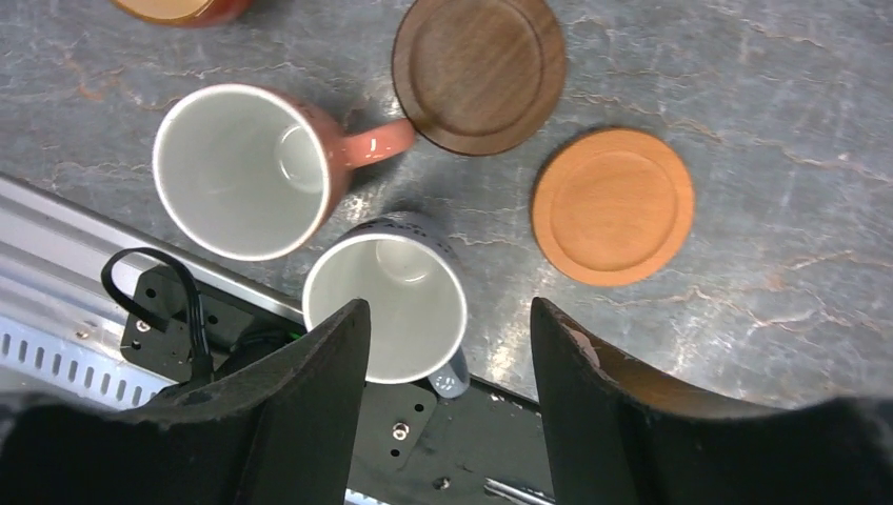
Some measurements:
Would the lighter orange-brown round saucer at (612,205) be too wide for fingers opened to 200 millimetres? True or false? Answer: False
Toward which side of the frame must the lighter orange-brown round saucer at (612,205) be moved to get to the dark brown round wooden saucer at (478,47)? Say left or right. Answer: Left
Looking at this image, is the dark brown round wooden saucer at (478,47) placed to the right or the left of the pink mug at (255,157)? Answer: Right
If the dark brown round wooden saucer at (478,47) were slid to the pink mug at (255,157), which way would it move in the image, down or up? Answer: Down
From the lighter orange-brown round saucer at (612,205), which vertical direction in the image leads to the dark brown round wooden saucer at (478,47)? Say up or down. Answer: Up
